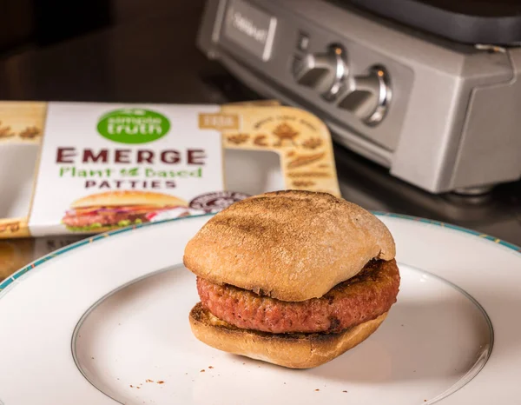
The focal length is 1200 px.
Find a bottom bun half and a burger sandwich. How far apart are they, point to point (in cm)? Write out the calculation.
Bottom bun half: pixel (278, 342), depth ≈ 59.4 cm
Burger sandwich: pixel (292, 277), depth ≈ 58.1 cm
Offset across the image ≈ 3.4 cm
Depth offset = 59.4 - 58.1 = 1.3 cm
Distance = √(offset across the image² + depth offset²) = √(3.4² + 1.3²) = 3.6 cm
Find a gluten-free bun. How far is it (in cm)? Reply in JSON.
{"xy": [288, 244], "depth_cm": 59.1}
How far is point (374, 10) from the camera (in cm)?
83.7
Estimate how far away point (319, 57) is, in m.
0.84
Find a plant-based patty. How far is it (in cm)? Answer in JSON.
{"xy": [306, 312], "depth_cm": 59.0}
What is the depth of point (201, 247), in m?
0.61
